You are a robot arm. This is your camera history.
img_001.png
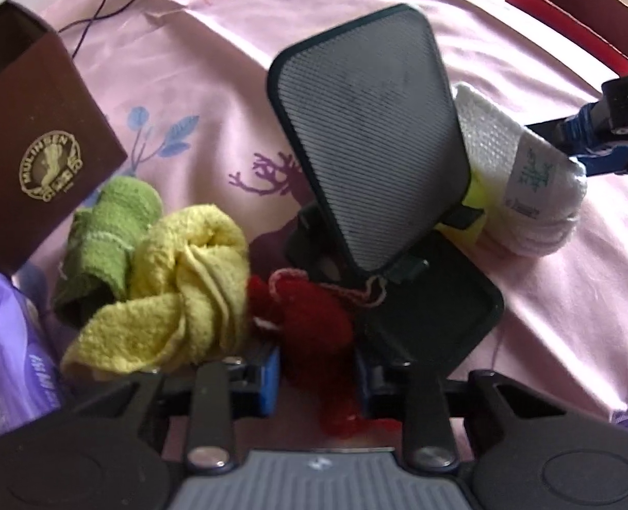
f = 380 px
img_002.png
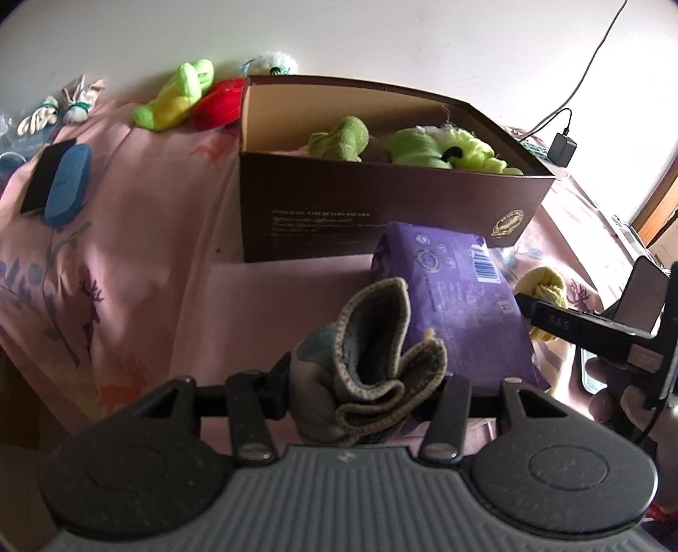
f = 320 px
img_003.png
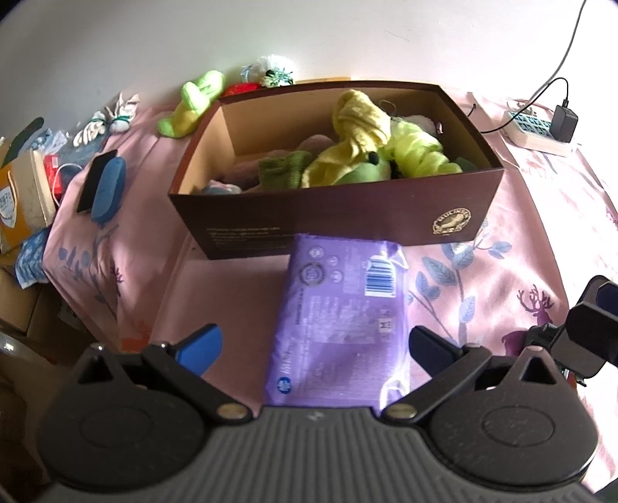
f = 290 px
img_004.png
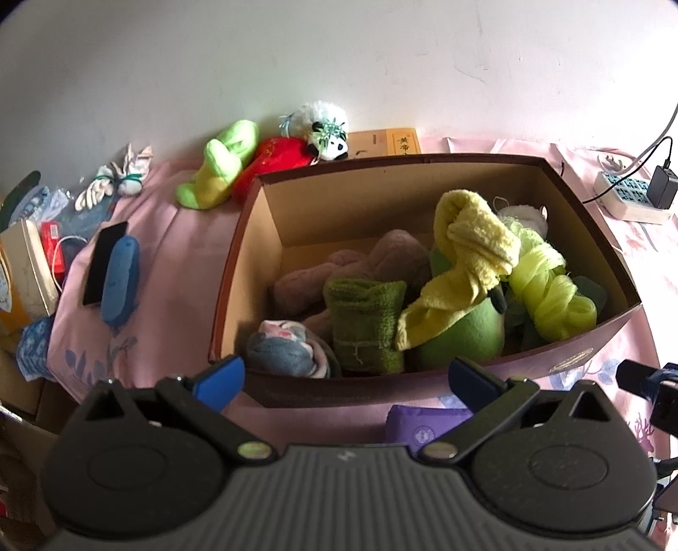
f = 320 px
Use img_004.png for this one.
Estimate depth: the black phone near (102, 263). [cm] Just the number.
41.5
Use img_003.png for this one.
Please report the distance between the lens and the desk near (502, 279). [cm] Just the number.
27.5
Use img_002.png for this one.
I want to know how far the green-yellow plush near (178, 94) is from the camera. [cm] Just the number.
38.0
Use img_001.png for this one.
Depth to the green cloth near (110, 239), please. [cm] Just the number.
15.6
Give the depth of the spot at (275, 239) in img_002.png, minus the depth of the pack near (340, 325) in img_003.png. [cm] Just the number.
4.0
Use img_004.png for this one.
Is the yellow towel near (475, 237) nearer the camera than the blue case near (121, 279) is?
Yes.
